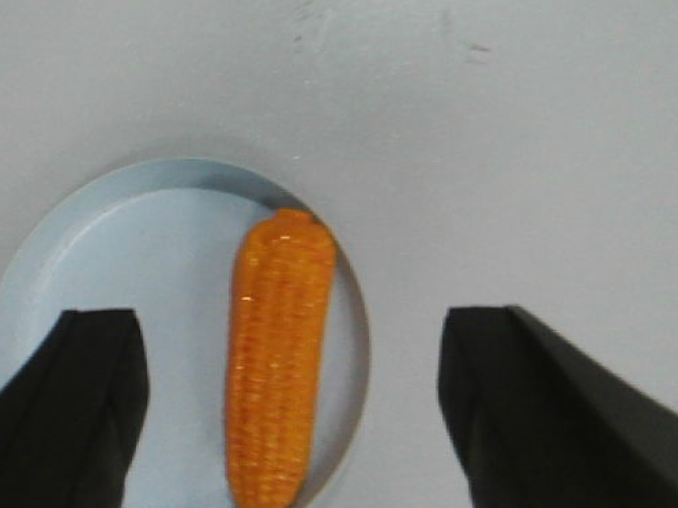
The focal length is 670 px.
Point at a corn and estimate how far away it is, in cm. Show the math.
Pixel: (285, 263)
Edges: (229, 360), (319, 371)
Apparent size = sqrt((319 - 229)^2 + (371 - 360)^2) = 91 px
True size ≈ 3.9 cm
Depth = focal length * true size / apparent size = 670 * 3.9 / 91 = 28.7 cm
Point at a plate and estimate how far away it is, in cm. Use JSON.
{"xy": [146, 241], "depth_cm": 33.4}
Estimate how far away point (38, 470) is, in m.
0.076
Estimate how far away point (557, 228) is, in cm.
32.0
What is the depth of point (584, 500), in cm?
7.3
